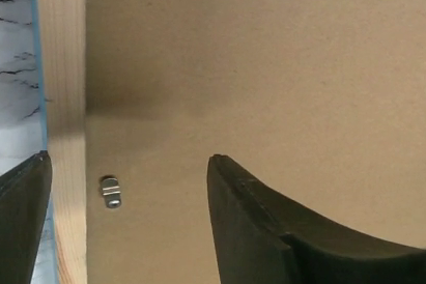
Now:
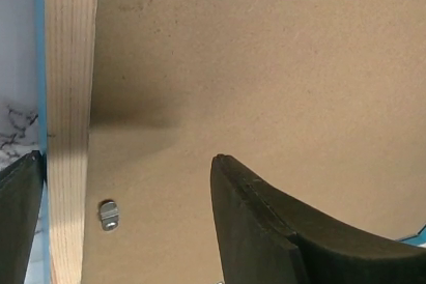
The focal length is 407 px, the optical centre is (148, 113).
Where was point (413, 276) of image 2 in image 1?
on the gripper
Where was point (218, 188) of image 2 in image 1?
on the gripper
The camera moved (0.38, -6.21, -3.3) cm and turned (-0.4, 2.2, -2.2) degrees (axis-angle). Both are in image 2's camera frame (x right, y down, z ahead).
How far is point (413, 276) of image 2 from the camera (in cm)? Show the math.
Same point in image 1: it moves with the camera, so can't triangulate
Depth by eye: about 4.4 cm
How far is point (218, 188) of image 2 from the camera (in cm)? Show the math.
Same point in image 1: it moves with the camera, so can't triangulate
Depth by eye: about 13.6 cm
